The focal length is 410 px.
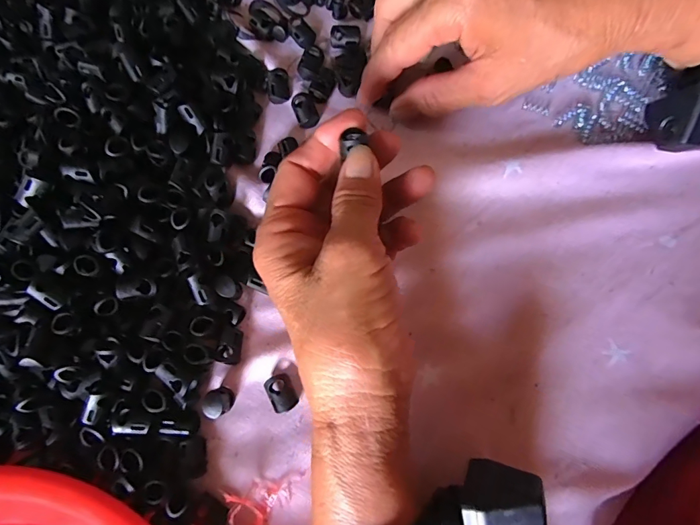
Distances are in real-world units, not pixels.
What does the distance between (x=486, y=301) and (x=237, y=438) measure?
158mm

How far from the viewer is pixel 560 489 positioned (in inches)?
8.21

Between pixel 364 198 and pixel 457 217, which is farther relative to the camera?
pixel 457 217

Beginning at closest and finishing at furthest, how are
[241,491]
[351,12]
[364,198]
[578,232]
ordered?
[364,198] < [241,491] < [578,232] < [351,12]

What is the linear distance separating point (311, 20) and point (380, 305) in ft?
0.744

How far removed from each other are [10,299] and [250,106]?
17.2 centimetres

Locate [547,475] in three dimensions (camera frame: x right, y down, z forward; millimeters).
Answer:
(99, 107, 211)

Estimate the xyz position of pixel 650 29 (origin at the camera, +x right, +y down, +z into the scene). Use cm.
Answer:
(13.8, -10.8, 19.5)

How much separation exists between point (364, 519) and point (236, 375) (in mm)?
108

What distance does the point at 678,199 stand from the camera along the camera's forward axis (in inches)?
9.74

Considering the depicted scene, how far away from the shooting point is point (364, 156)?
197 millimetres

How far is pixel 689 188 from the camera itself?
25.0 cm

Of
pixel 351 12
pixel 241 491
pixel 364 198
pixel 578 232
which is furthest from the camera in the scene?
pixel 351 12

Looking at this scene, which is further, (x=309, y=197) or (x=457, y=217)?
(x=457, y=217)

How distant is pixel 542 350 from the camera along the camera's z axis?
230 mm

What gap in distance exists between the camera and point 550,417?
22.1 centimetres

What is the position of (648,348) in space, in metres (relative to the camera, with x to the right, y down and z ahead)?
(0.160, 0.046, 0.226)

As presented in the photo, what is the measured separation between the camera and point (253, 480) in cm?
21.5

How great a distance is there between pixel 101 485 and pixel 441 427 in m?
0.173

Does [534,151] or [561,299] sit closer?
[561,299]

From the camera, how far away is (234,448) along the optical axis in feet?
0.728

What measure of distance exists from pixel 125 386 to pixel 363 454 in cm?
13.9

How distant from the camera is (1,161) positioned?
0.747ft
